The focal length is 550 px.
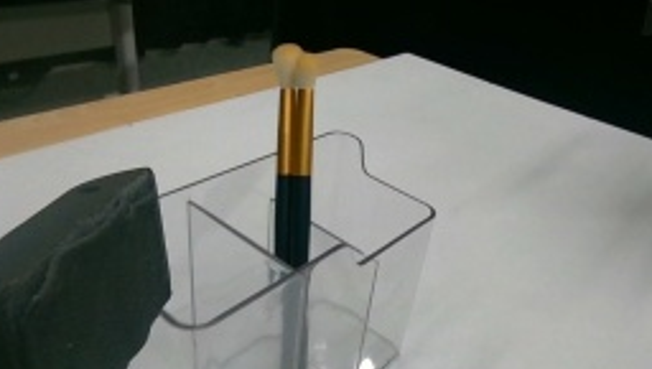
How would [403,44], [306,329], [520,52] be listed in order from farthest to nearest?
[403,44], [520,52], [306,329]

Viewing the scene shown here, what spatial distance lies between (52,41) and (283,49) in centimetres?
173.6

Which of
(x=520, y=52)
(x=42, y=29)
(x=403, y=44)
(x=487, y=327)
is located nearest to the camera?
(x=487, y=327)

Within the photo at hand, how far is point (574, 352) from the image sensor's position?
285mm

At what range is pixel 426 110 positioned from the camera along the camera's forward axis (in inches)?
22.42

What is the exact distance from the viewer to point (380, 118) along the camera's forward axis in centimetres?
53.9

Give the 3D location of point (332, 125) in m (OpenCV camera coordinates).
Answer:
(0.007, -0.053, 0.512)

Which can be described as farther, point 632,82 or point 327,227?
point 632,82

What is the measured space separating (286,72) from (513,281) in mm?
201

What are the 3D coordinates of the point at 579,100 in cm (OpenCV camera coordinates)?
(45.1, -15.0, 95.1)

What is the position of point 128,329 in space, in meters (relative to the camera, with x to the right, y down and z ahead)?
(-0.029, 0.022, 0.084)

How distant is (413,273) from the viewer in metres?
0.239

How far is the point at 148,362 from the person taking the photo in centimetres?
16.9

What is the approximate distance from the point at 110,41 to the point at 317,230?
1.828m

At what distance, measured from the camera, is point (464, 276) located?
1.101ft

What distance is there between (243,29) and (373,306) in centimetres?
265.0

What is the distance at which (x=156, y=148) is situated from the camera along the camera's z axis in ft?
1.445

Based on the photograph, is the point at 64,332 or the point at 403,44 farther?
the point at 403,44

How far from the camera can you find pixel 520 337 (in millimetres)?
292

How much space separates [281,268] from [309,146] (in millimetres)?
64

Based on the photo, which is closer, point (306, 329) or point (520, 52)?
point (306, 329)

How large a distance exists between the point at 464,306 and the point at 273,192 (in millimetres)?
141

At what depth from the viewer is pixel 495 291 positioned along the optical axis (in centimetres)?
32.5
